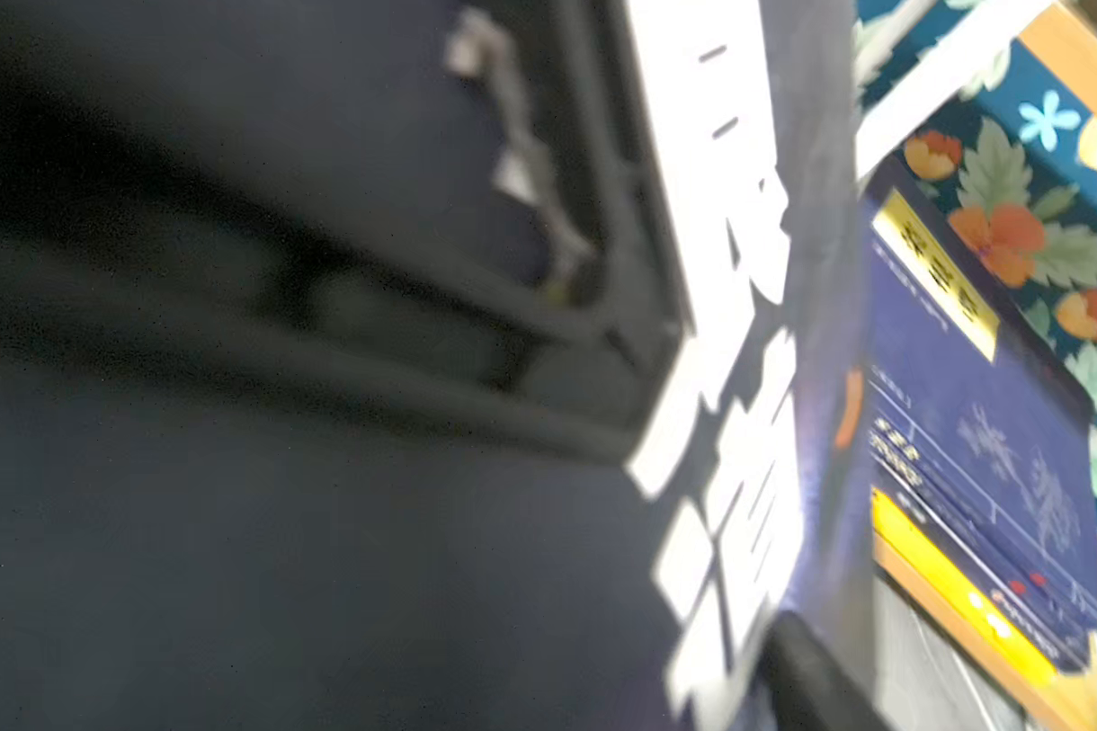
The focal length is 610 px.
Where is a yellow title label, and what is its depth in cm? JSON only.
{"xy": [902, 230], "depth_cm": 30.9}
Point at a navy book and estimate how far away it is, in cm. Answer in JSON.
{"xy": [974, 387], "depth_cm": 29.3}
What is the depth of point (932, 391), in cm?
27.7
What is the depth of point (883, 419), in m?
0.255
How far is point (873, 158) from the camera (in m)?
0.201
